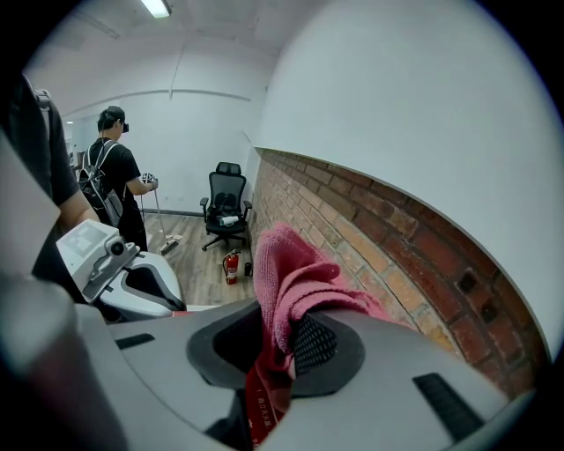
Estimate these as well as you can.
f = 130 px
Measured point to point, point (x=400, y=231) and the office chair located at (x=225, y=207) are 1972 mm apart.
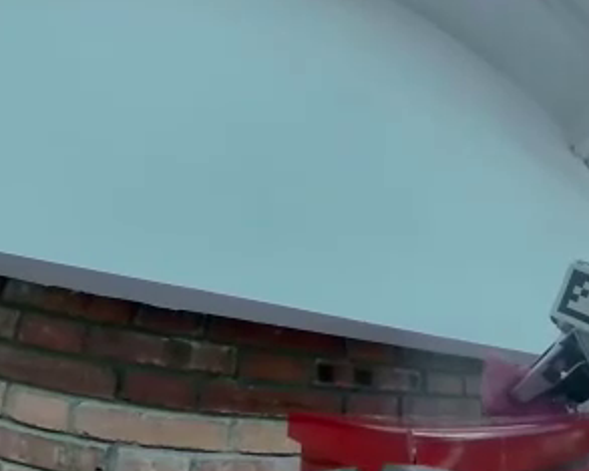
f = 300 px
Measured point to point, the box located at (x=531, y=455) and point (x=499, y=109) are 1448 mm apart.
